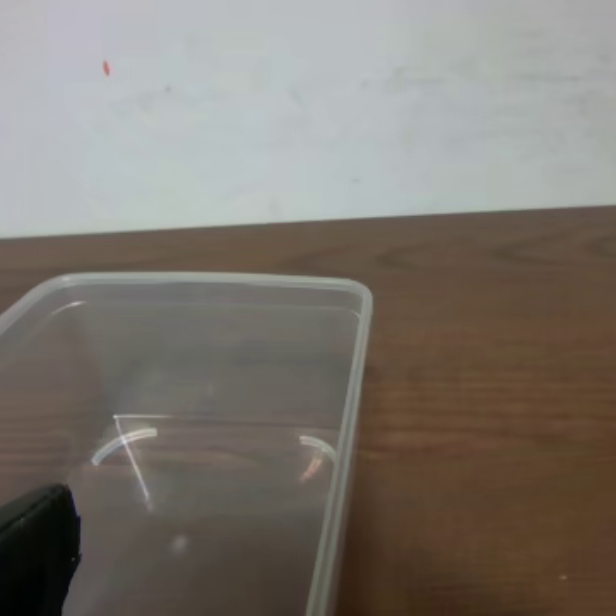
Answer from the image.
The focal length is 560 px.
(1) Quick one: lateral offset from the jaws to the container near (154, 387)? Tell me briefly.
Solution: Just about 15.2 cm left.
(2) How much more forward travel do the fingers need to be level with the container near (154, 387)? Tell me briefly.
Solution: Roughly 24.1 cm ahead of the tips.
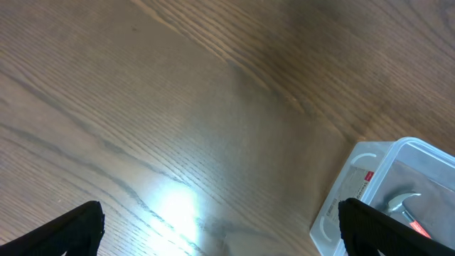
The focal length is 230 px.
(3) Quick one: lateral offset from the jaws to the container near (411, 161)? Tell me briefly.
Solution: Just about 26.6 cm right.
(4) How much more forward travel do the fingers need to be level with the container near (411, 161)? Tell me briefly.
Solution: Roughly 20.9 cm ahead of the tips.
